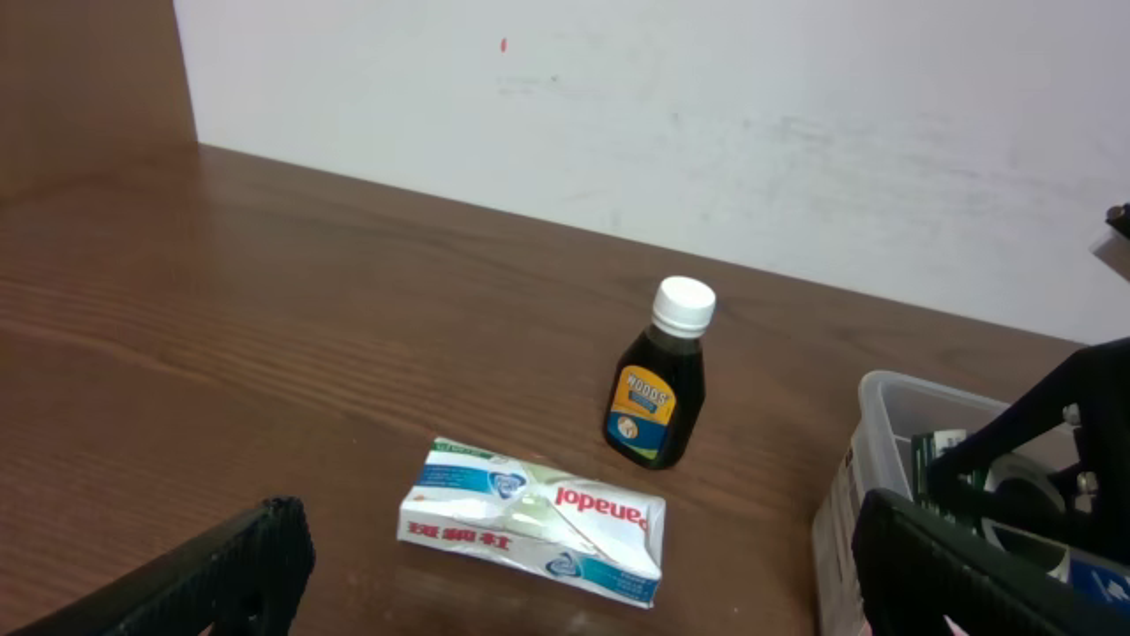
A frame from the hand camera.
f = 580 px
<question>Which object has the smaller footprint in reality, the white cap at (680, 310) or the small dark bottle?</question>
<answer>The white cap</answer>
<question>Given the location of the small dark bottle at (657, 396), what camera-frame translation (left/right, up/down, forward/back) would bring the white cap at (680, 310) to it? (in centimeters)</question>
<answer>0.8 cm to the left; 4.7 cm down; 2.5 cm forward</answer>
